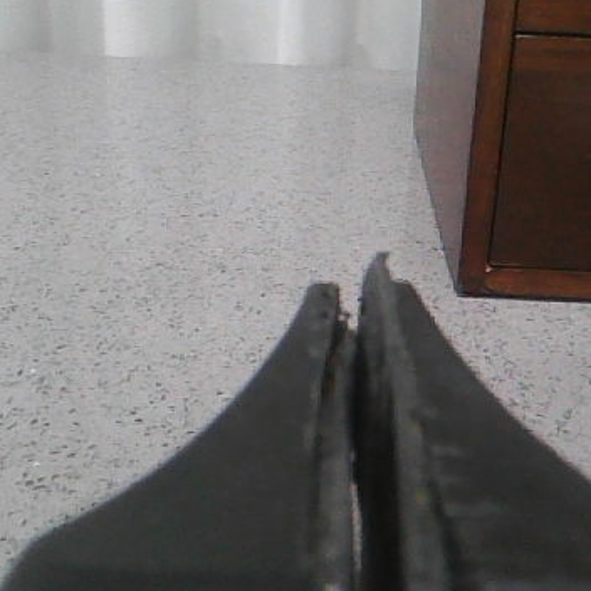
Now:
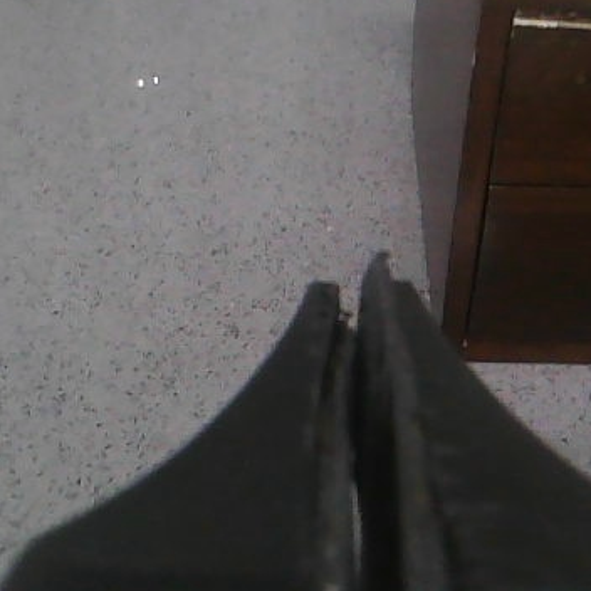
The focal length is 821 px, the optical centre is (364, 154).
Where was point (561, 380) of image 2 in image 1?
out of view
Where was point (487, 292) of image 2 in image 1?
[513, 189]
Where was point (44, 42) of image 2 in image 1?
[36, 91]
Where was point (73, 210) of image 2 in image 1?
[46, 188]
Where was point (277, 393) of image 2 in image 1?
on the gripper
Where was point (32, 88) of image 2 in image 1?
[18, 114]
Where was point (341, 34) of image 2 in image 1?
[341, 97]
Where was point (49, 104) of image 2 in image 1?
[33, 124]
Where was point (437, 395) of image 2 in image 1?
on the gripper
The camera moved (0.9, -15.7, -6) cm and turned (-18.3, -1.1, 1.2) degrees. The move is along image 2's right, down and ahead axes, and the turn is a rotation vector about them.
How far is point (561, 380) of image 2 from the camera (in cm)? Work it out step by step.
Match in image 1: out of view, so can't triangulate
Depth ~ 40.6 cm
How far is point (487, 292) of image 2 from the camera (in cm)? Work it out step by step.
Match in image 1: (513, 189)
Lens distortion: small
With the camera's turn undone = (513, 189) rotated by (18.3, 1.1, -1.2) degrees = (534, -83)
Disparity in y = -83 - 292 = -375 px
Pixels from centre = -83 - 154 = -237 px
Depth = (focal length * move down - pixels from centre * move ahead) / disparity = (821 * (-15.7) - (-237) * (-6)) / (-375) = (-12889.7 - 1422) / (-375) = -14311.7 / (-375) = 38.2 cm
